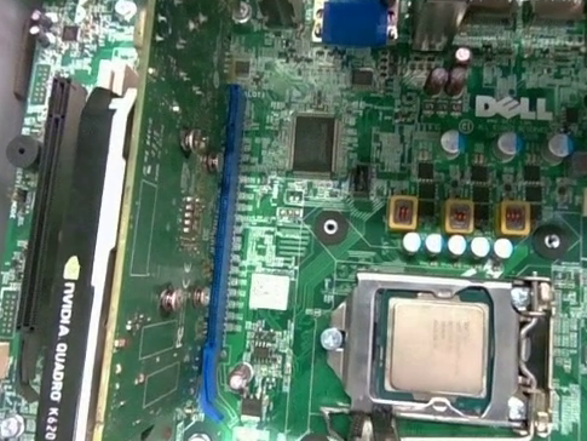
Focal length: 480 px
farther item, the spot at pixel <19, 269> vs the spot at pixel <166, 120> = spot at pixel <19, 269>
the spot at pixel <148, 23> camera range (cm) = 10.2
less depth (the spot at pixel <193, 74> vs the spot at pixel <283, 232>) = spot at pixel <193, 74>
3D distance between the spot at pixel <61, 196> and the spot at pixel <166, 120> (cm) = 7.9
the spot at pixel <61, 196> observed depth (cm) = 17.1
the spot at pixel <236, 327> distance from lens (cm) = 16.5
